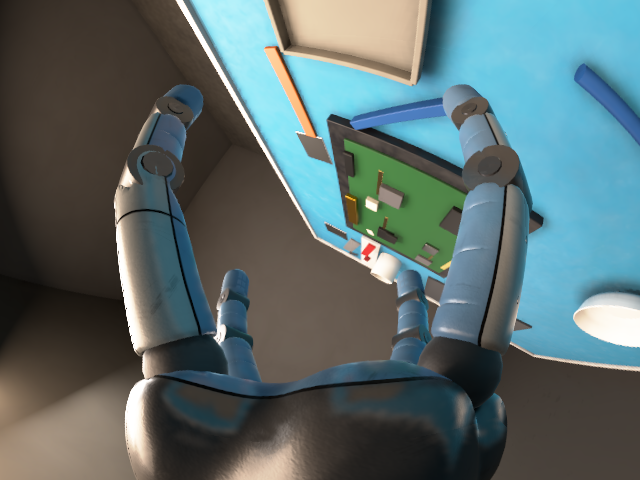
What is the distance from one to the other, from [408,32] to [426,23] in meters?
0.034

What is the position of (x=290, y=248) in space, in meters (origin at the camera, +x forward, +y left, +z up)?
(2.568, 0.291, -0.084)

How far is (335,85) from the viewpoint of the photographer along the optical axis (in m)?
0.344

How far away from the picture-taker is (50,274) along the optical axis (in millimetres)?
1472

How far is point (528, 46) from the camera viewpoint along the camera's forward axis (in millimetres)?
134

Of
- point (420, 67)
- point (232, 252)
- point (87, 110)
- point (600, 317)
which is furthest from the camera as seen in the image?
point (232, 252)

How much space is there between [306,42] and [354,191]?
0.378 meters

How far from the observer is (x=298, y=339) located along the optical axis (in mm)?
2308

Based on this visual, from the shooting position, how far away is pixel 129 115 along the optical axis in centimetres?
167.1

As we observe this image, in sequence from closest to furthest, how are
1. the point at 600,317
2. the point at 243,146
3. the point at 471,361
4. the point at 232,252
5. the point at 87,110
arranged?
the point at 471,361, the point at 600,317, the point at 87,110, the point at 232,252, the point at 243,146

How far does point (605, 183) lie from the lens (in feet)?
0.574

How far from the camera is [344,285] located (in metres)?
2.388

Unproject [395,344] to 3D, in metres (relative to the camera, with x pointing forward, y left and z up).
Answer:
(0.129, -0.041, -0.056)

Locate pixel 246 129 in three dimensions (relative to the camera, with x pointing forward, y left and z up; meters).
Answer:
(2.461, 0.757, 1.138)

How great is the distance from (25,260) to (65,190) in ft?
2.403

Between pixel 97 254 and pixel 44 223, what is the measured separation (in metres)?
0.716

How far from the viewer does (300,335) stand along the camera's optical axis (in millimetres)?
2316

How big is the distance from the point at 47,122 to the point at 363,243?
2330mm

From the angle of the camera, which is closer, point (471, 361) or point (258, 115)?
point (471, 361)

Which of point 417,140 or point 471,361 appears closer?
point 471,361

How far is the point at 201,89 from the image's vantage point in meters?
2.056

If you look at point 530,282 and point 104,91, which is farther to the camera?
point 104,91

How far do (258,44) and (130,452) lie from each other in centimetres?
46.0
